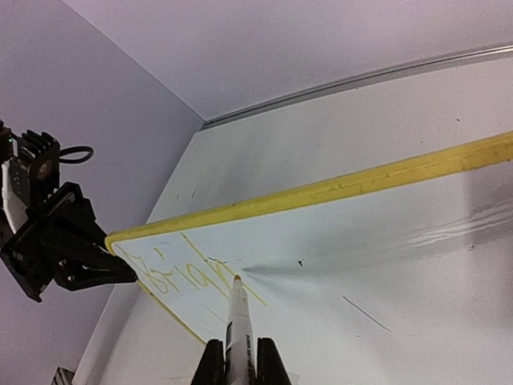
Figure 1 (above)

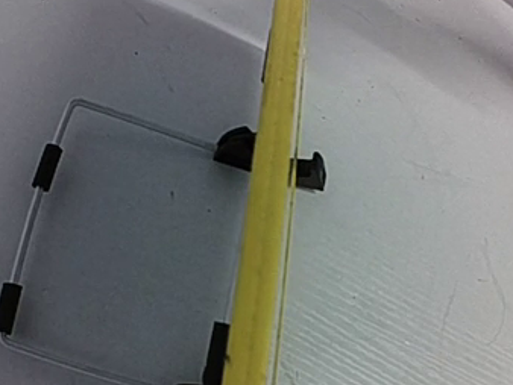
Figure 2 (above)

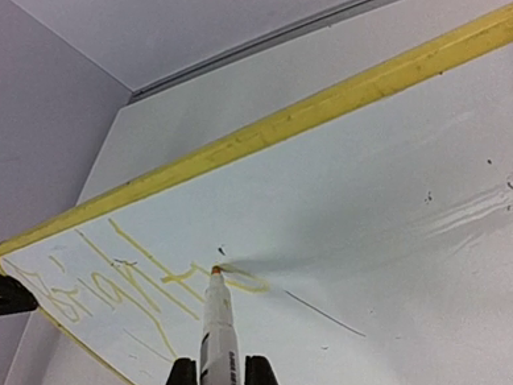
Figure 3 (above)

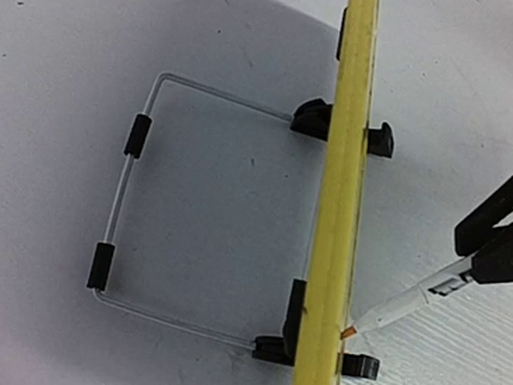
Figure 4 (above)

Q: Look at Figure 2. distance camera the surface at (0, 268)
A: Approximately 25.9 centimeters
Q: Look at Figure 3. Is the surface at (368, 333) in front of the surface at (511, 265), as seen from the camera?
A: No
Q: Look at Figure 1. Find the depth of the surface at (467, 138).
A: Approximately 30.0 centimeters
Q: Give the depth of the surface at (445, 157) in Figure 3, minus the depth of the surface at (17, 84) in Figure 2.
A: -21.5 centimeters
